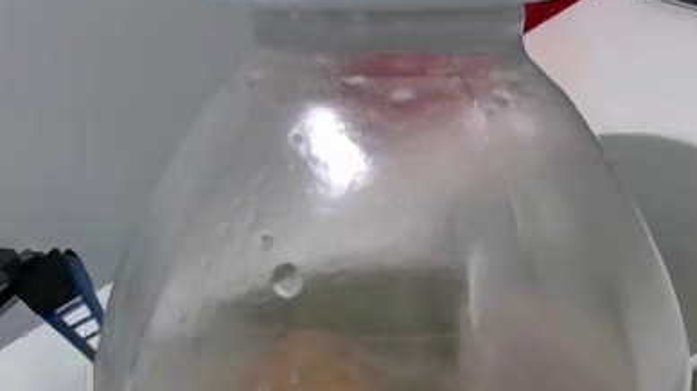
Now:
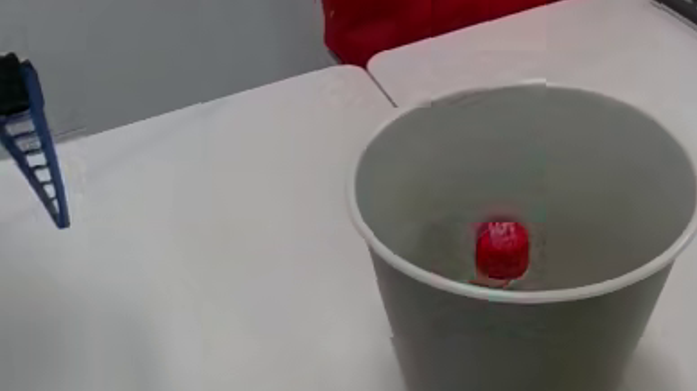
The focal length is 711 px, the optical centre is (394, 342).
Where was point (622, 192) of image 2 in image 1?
[687, 222]
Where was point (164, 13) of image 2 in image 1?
[169, 126]
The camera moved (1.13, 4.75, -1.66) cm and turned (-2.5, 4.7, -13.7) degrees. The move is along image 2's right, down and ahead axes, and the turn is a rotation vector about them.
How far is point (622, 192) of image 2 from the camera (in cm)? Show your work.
Same point in image 1: (687, 222)
Lens distortion: small
Without the rotation = (687, 222) rotated by (2.5, -4.7, 13.7) degrees = (646, 259)
Shift in y = 259 - 192 = 67 px
Pixels from centre = 259 - 342 = -83 px
Depth = (focal length · move down - pixels from centre · move ahead) / shift = (711 · 4.75 - (-83) · (-1.66)) / 67 = (3377.25 - 137.78) / 67 = 3239.47 / 67 = 48.4 cm
